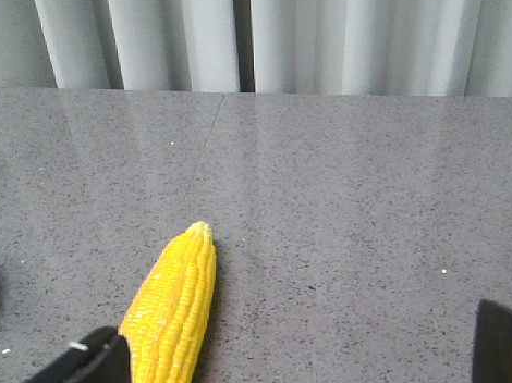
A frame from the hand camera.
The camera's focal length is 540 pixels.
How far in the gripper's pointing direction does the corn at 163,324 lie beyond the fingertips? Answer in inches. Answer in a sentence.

Depth-wise, along the approach, the corn at 163,324 lies in front of the fingers by 7.0 inches.

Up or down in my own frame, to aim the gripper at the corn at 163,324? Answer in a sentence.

For pointing at the corn at 163,324, the required vertical shift in gripper coordinates is down.

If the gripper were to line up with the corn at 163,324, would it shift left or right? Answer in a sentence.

In the photo, the corn at 163,324 is found to the left of the gripper.

